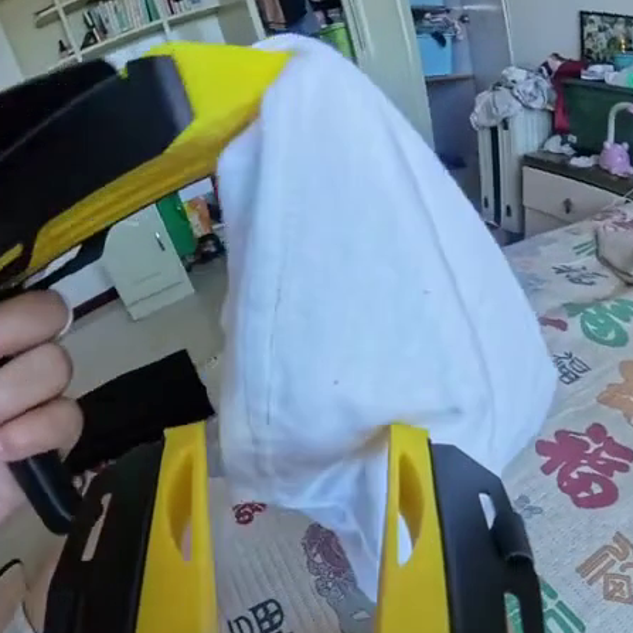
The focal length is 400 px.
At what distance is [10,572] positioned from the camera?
74.0 centimetres

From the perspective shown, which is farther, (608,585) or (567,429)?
(567,429)

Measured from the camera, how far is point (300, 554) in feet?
1.36

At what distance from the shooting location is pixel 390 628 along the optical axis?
5.2cm

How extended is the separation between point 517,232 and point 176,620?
2176mm

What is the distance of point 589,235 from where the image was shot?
39.28 inches

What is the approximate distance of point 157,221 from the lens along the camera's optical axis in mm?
2171

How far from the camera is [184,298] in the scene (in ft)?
7.99

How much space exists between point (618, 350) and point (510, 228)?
1.52m

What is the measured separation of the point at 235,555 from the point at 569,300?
2.598 feet

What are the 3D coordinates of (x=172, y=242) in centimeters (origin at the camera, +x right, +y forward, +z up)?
(-85.5, 235.3, 47.3)

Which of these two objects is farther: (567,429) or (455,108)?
(455,108)

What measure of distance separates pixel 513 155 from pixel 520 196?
19.7 centimetres

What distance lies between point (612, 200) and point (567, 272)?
2.416 feet

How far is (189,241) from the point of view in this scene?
99.04 inches

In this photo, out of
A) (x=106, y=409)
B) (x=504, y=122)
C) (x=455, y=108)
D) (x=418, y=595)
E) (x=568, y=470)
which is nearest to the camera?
(x=418, y=595)

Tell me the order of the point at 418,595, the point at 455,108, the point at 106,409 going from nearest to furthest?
the point at 418,595 → the point at 106,409 → the point at 455,108

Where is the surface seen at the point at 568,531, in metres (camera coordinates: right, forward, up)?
(0.299, 0.359, -0.225)

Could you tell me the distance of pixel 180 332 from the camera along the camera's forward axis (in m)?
2.09

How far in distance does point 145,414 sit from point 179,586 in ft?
2.25

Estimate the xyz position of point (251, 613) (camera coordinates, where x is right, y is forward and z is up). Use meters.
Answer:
(-0.075, 0.362, -0.332)

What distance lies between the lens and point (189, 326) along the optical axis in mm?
2107
